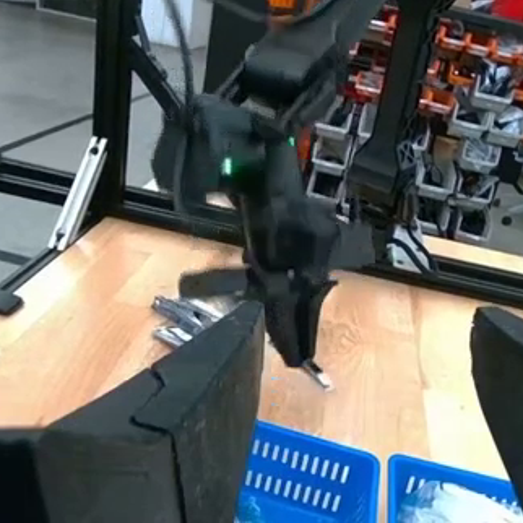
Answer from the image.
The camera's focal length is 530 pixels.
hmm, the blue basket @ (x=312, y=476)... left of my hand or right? left
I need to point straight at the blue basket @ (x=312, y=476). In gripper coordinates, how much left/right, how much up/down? left by 1.1cm, down by 22.5cm
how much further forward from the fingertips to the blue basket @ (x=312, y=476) roughly 17.9cm
